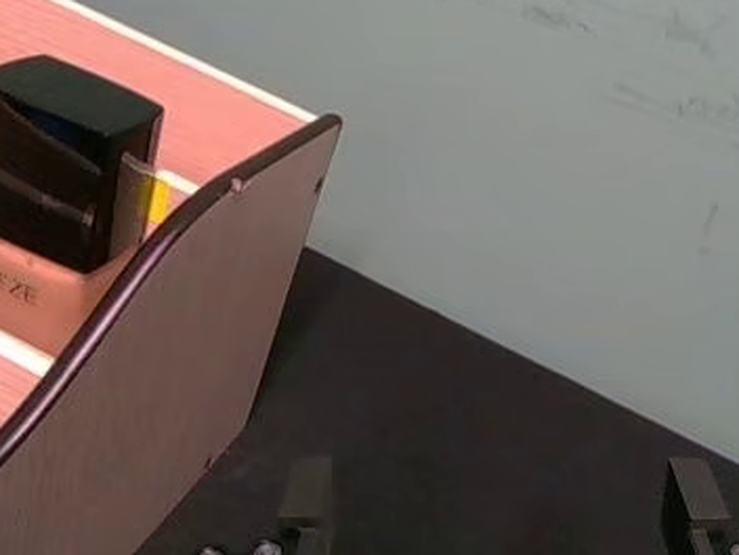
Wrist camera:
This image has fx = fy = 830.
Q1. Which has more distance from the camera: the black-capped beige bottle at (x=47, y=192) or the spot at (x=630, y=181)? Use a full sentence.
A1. In terms of distance to the camera, between the spot at (x=630, y=181) and the black-capped beige bottle at (x=47, y=192) the larger belongs to the spot at (x=630, y=181).

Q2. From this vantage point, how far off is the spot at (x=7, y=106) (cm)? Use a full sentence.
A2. The spot at (x=7, y=106) appears at a camera distance of 19.9 centimeters.

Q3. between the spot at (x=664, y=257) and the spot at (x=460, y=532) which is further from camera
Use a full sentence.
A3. Of the two, the spot at (x=664, y=257) and the spot at (x=460, y=532), the farther is the spot at (x=664, y=257).

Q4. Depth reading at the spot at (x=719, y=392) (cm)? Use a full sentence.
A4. The depth at the spot at (x=719, y=392) is 41.7 centimeters.

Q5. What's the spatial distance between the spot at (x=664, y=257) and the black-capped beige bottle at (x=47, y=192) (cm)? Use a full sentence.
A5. The 3D distance between the spot at (x=664, y=257) and the black-capped beige bottle at (x=47, y=192) comes to 29.6 centimeters.

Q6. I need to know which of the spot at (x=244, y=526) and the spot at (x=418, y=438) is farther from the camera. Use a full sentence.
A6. Between the spot at (x=244, y=526) and the spot at (x=418, y=438), the one lying at greater depth is the spot at (x=418, y=438).

